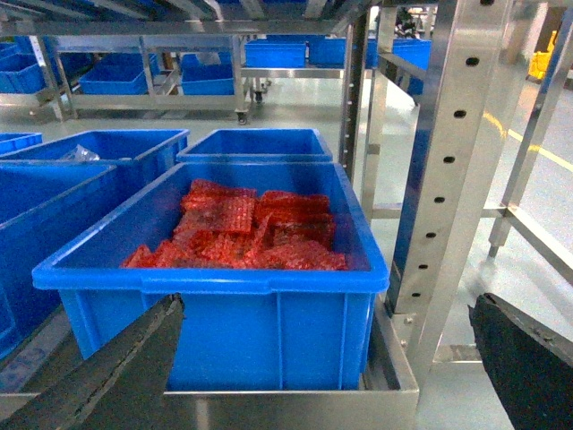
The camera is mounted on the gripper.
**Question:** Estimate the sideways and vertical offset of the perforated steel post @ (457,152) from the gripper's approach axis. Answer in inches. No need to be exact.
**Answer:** right by 6 in, down by 2 in

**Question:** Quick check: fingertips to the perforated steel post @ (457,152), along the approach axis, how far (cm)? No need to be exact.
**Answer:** 30 cm

